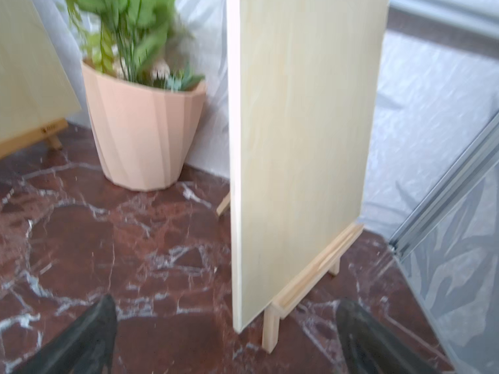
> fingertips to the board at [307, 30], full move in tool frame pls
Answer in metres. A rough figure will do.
right by 0.06 m, up by 0.11 m and forward by 0.14 m
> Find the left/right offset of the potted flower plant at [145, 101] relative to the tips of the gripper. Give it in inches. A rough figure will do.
left by 4 in
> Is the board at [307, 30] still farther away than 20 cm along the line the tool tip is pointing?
no
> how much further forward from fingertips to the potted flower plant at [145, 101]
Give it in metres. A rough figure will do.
0.26 m
